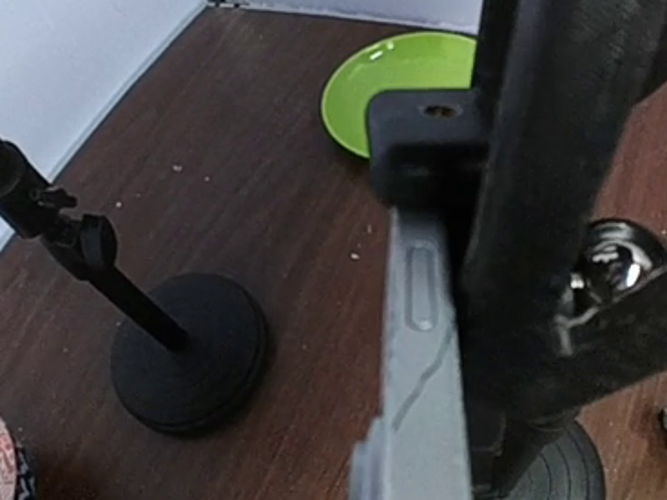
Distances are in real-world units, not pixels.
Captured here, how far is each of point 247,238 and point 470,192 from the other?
36.4 cm

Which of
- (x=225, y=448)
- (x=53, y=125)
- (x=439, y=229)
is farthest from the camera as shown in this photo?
(x=53, y=125)

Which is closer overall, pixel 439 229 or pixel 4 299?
pixel 439 229

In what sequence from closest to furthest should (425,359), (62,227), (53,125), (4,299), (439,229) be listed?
1. (425,359)
2. (439,229)
3. (62,227)
4. (4,299)
5. (53,125)

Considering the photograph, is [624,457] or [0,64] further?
[0,64]

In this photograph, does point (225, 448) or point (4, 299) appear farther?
point (4, 299)

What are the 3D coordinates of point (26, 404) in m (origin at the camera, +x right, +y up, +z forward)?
(-0.229, -0.115, 0.406)

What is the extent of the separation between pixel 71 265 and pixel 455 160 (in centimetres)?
24.9

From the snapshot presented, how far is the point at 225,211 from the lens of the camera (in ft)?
1.516

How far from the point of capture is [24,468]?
1.079 feet

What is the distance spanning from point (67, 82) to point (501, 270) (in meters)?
0.593

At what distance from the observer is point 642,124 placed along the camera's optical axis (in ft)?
1.361

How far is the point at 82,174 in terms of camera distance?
53.1cm

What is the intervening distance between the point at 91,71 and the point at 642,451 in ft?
1.914

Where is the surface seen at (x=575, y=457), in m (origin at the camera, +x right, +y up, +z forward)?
(0.119, -0.106, 0.278)

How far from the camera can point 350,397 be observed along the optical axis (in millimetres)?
355

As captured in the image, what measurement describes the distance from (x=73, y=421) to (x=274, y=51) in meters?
0.376

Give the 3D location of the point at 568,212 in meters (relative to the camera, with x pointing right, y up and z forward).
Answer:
(0.023, 0.003, 0.055)

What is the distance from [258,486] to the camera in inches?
13.25

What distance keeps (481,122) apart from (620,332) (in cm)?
4.1

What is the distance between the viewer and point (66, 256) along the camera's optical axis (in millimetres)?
278

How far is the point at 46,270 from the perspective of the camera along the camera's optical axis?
47.4cm

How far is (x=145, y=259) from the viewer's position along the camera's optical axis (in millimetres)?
453
